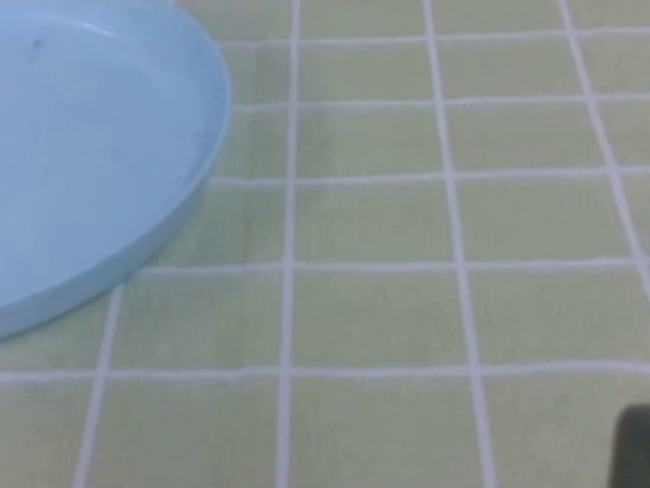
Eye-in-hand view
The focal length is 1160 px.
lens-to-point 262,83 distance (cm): 44.0
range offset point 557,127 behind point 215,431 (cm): 10.8
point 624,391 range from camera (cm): 31.4
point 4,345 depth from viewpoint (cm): 33.0
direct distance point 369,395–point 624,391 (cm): 6.7
